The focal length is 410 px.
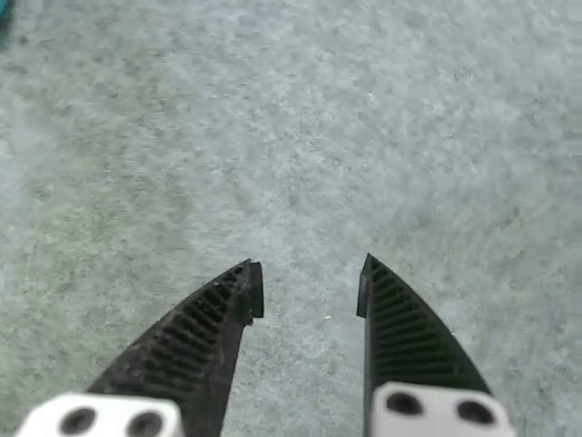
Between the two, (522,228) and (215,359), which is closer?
(215,359)

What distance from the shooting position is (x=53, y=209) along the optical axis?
0.218 meters

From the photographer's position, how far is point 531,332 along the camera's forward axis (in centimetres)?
22.5

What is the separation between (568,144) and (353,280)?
0.126m

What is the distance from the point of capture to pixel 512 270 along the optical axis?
0.716 ft

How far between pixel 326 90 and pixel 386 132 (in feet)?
0.121

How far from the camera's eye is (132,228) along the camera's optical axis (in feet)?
0.718

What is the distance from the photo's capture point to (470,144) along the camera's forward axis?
0.677 feet

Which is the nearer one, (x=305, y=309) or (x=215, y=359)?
(x=215, y=359)

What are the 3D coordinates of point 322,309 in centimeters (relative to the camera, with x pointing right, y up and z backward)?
(2.0, -5.3, -22.4)

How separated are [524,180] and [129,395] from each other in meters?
0.204

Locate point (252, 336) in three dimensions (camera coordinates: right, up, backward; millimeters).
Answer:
(-19, -68, -229)

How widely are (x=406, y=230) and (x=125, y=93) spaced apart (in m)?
0.158

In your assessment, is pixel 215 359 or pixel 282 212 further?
pixel 282 212

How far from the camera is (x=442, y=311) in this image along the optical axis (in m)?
0.224

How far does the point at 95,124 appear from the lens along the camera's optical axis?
20.9cm

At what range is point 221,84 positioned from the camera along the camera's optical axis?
0.671 ft

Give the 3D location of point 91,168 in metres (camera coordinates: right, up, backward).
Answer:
(-0.100, 0.023, -0.214)

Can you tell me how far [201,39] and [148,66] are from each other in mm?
29

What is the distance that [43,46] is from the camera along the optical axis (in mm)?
204

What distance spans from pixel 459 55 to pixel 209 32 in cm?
12.1
